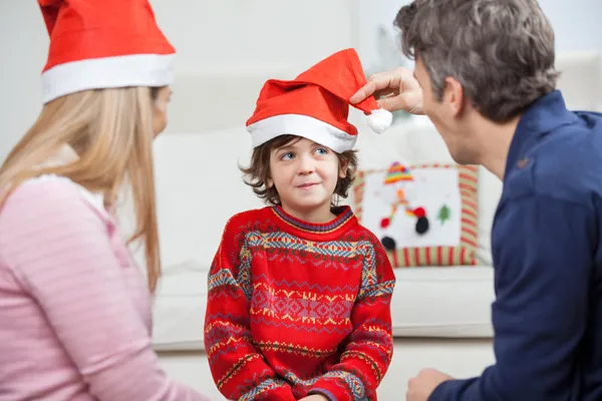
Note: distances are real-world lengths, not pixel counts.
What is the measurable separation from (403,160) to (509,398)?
2.33 m

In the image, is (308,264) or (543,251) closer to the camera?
(543,251)

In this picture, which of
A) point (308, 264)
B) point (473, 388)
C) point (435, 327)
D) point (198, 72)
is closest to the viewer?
point (473, 388)

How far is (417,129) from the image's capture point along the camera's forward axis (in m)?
3.66

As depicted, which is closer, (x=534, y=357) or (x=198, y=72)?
(x=534, y=357)

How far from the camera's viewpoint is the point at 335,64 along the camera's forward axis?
6.23ft

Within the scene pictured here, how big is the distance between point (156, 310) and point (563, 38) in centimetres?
297

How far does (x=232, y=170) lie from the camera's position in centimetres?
332

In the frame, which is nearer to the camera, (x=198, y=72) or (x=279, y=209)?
(x=279, y=209)

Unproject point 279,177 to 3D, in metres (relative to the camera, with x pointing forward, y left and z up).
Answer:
(1.88, 0.05, 0.05)

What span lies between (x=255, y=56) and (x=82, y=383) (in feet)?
11.2

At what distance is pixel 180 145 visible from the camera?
11.1 ft

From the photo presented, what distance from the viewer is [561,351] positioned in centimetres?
124

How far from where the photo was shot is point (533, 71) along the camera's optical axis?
4.56 feet

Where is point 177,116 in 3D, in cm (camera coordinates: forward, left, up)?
(415, 66, 45)

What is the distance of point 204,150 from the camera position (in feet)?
11.1

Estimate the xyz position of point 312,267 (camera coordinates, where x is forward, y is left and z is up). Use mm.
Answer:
(1841, -27, -157)

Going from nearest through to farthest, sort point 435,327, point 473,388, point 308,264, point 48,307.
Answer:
point 48,307, point 473,388, point 308,264, point 435,327

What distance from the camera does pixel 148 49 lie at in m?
1.41

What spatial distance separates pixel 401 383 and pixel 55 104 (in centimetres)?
186

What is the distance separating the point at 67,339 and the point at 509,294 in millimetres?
694

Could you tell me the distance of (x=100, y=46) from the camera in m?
1.37

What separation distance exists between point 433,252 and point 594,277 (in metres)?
1.96
